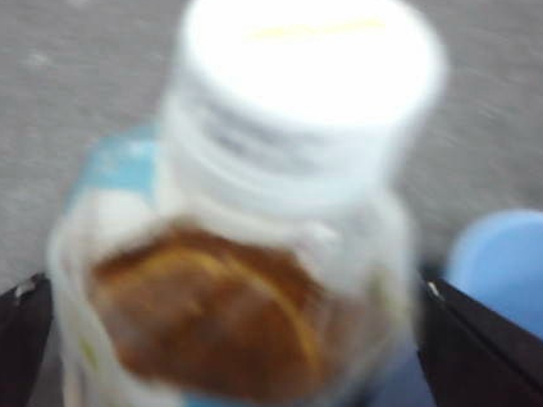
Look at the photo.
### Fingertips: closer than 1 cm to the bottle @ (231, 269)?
no

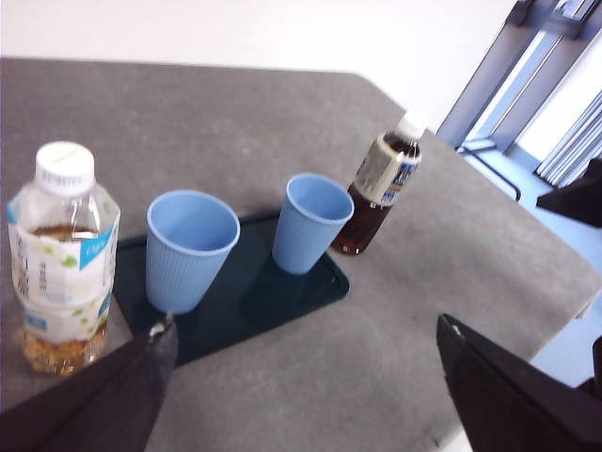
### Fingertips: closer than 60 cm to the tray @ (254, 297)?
yes

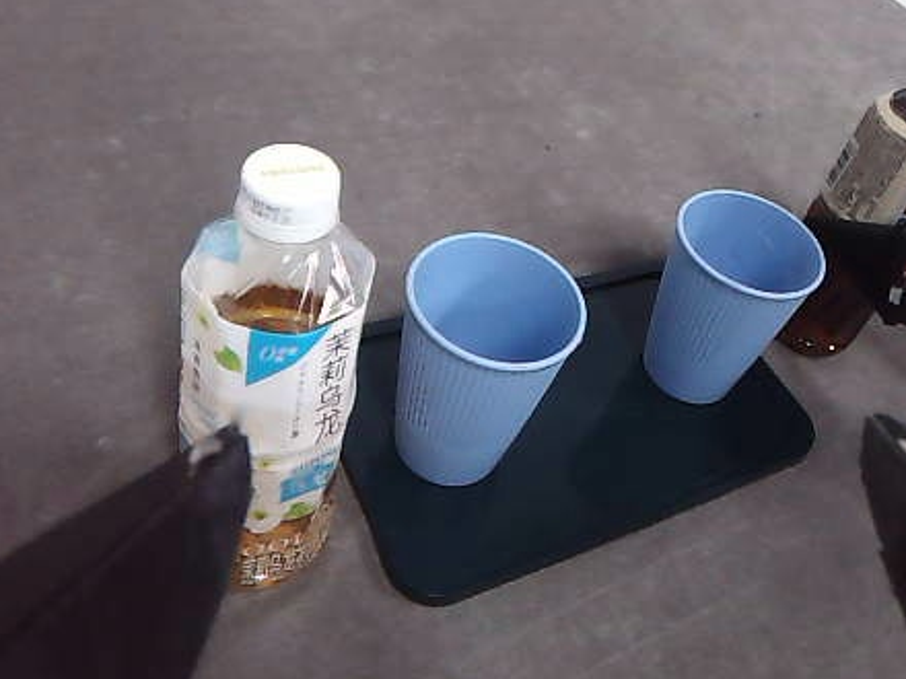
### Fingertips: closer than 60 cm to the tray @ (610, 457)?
yes

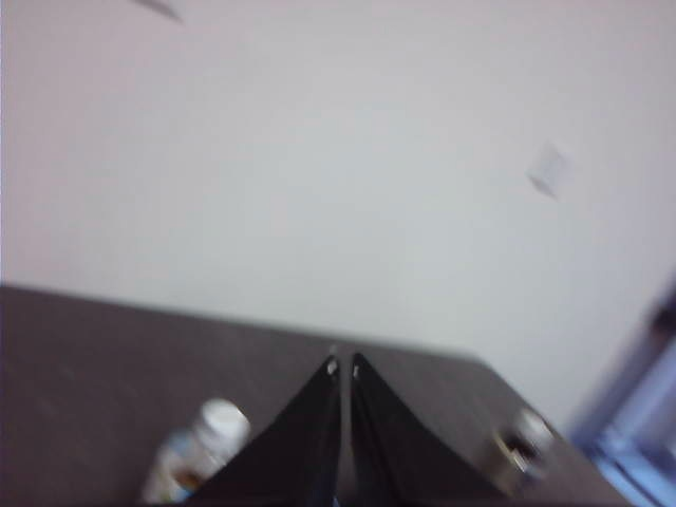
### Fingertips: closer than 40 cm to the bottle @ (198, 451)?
yes

